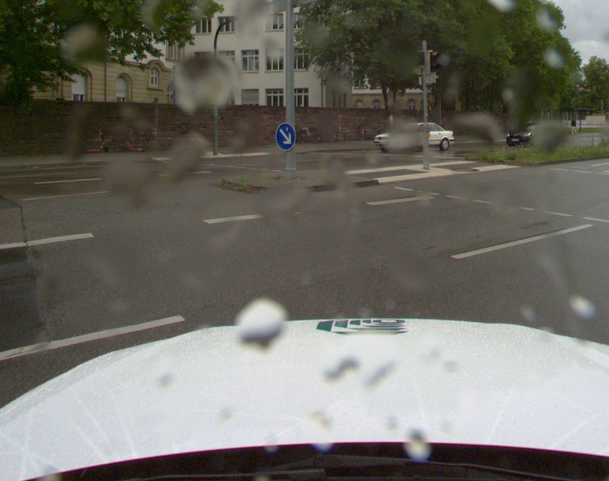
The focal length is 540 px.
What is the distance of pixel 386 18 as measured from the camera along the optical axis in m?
34.2

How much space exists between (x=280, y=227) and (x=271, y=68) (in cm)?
4174

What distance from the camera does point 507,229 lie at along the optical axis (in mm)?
7198

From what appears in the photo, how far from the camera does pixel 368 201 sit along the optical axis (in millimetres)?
9380

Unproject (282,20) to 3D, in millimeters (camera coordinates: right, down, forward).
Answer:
(-2168, -20664, 49236)

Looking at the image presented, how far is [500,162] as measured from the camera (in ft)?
51.7

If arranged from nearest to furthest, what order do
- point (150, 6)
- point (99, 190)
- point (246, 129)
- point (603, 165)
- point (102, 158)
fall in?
1. point (99, 190)
2. point (603, 165)
3. point (150, 6)
4. point (102, 158)
5. point (246, 129)

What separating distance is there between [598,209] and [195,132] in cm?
2279

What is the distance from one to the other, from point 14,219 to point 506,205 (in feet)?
24.3

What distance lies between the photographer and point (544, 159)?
1571 cm

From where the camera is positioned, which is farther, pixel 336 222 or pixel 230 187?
pixel 230 187

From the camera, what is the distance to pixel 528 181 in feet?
39.7

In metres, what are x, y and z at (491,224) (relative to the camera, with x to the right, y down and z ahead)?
(2.64, -0.21, 7.51)

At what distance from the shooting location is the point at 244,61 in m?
47.8

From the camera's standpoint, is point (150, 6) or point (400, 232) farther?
point (150, 6)

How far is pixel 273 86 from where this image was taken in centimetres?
4644

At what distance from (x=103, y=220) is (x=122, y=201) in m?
1.51

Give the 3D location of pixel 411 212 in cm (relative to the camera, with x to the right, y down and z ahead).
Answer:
(167, -42, 831)

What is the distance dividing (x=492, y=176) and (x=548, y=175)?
55.2 inches

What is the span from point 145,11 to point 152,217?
49.4 ft

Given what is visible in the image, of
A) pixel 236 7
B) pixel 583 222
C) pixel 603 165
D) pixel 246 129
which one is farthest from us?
pixel 236 7

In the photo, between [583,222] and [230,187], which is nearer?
[583,222]

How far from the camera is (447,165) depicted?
14.9m
